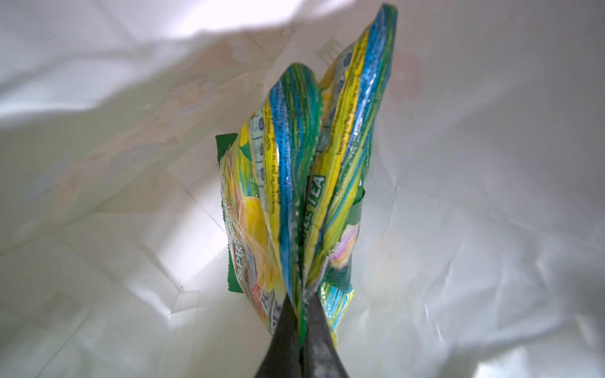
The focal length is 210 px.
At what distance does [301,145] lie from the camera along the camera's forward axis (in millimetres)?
72

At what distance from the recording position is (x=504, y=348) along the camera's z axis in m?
0.134

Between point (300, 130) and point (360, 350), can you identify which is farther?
point (360, 350)

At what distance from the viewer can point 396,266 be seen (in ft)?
0.592

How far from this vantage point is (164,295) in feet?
0.750

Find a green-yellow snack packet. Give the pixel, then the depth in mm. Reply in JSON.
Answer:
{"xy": [291, 170], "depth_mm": 72}

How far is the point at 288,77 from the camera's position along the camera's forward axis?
0.255ft

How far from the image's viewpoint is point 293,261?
70mm

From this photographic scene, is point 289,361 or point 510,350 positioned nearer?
point 289,361

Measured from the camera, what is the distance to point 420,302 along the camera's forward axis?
16.2 cm

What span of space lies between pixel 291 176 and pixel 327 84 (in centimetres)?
3.5

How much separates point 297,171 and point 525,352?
0.598ft

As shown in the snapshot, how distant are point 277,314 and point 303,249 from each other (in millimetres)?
39

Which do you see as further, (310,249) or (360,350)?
(360,350)

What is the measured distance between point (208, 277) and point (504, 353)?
0.247 m

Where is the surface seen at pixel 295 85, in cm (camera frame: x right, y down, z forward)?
(-0.3, -3.1, 7.6)

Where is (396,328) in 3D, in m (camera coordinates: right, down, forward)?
(0.071, 0.105, 0.160)

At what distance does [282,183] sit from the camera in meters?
0.072
